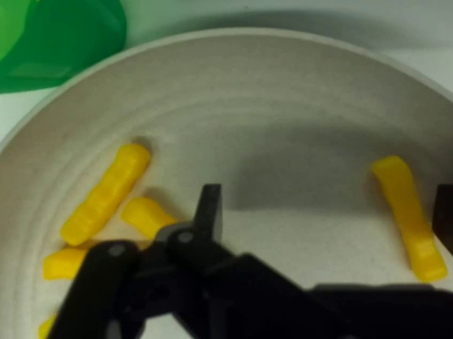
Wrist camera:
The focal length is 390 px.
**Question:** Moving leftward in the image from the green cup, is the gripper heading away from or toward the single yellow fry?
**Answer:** Away from.

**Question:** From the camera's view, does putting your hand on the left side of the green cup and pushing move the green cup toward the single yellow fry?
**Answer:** Yes.

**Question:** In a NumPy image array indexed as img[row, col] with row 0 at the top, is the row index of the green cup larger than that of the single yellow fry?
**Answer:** No.

